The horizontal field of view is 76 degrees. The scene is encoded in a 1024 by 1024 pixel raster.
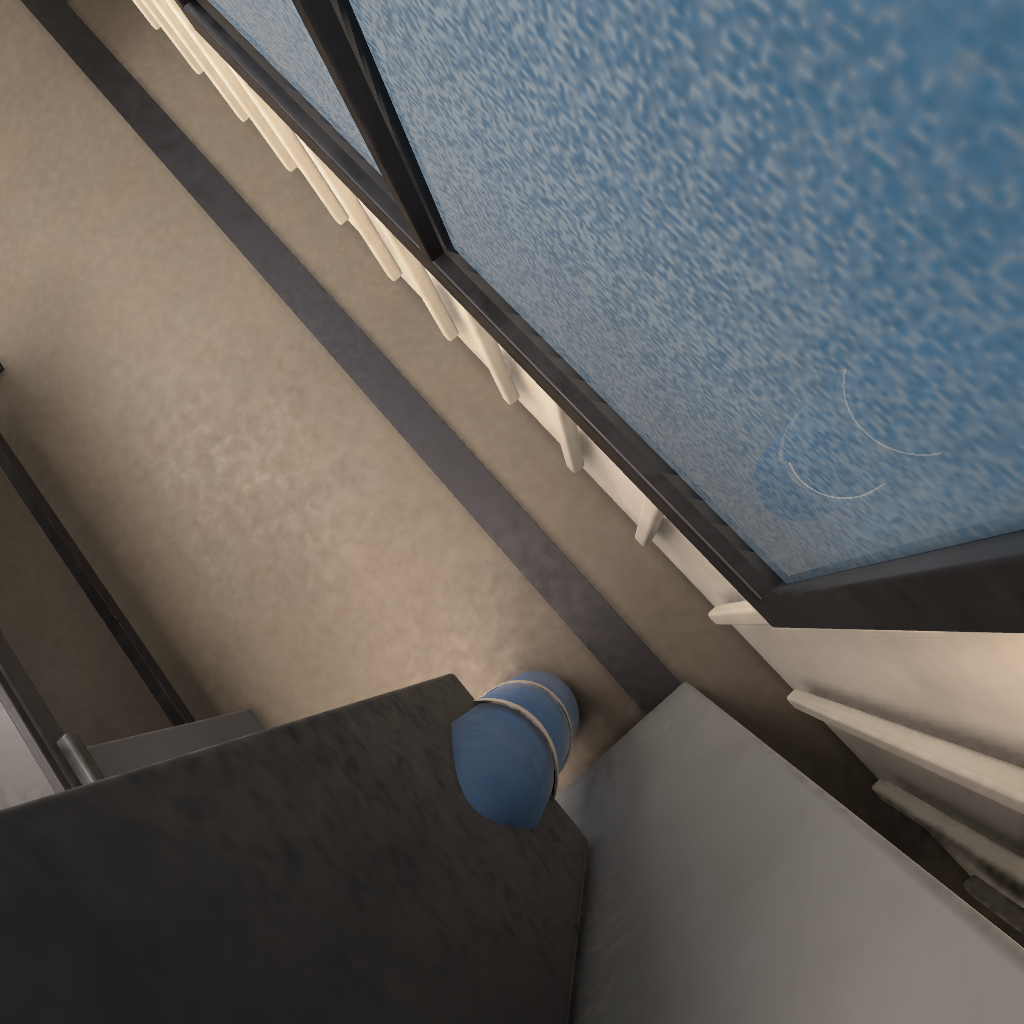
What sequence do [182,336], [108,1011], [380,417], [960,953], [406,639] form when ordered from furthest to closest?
[182,336]
[380,417]
[406,639]
[960,953]
[108,1011]

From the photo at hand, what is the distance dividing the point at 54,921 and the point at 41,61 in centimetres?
394.8

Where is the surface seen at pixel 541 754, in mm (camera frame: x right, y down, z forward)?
(55, 451, 1217)

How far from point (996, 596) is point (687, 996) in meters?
0.458

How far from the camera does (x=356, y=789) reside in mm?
689

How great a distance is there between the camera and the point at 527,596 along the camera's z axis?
87.88 inches

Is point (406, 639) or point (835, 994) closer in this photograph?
point (835, 994)

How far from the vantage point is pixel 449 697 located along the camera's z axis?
1.213 meters

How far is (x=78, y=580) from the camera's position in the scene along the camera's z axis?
219.9 cm

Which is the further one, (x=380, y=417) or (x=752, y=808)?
(x=380, y=417)

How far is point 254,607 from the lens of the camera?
2.375 meters

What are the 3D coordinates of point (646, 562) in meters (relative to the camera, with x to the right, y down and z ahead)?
(0.450, 0.169, 2.191)

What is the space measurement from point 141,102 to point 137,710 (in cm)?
253.5

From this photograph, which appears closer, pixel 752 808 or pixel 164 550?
pixel 752 808

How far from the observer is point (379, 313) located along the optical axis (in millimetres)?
2497

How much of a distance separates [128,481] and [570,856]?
2.248 metres

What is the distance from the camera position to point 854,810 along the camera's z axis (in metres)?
1.976

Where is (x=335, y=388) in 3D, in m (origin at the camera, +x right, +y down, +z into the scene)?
(-0.666, -0.466, 2.472)

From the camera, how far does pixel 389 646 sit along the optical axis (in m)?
2.276

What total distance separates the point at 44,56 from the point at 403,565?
2.920 metres

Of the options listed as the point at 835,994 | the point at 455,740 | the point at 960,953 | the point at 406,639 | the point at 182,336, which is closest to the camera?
the point at 960,953

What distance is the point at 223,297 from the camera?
2.614 meters

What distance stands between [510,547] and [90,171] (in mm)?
2474
